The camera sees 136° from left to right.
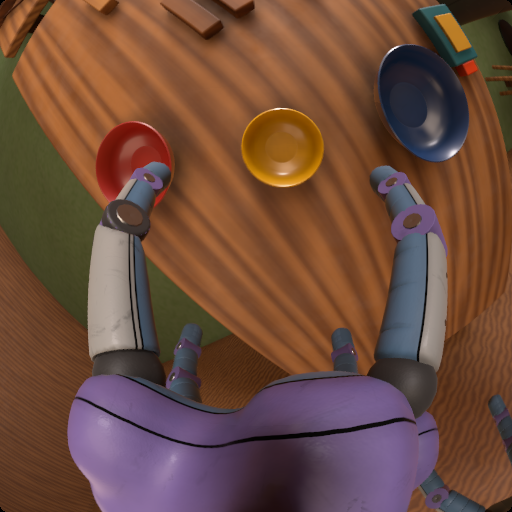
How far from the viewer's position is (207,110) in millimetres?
223

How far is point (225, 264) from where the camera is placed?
1.102ft

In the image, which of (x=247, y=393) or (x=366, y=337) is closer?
(x=366, y=337)

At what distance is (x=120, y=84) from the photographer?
0.196 metres

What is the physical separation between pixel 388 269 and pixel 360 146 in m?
0.209

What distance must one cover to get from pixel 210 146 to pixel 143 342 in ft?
0.842

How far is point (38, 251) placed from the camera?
138.2 centimetres

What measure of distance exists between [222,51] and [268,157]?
0.158m

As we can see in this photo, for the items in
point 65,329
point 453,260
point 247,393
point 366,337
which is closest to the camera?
point 453,260

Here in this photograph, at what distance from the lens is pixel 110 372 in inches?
1.61

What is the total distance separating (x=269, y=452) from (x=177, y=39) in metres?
0.358

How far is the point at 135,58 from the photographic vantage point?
176 millimetres

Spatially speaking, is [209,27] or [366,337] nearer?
[209,27]

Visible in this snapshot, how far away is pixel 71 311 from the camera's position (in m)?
1.770

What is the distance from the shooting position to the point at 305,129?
0.707 ft

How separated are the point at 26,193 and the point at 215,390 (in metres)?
2.290

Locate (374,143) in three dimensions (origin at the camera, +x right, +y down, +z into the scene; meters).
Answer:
(0.156, -0.148, 0.228)

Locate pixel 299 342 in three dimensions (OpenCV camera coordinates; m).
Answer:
(0.092, 0.182, 0.424)

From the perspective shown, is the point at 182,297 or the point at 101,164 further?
the point at 182,297

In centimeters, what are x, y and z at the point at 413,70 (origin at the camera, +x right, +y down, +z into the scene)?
(20.5, -24.1, 15.1)

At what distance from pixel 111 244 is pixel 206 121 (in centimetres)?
23.4

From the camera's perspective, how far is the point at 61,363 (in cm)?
140.8

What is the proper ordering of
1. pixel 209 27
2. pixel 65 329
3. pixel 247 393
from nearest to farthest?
pixel 209 27, pixel 247 393, pixel 65 329
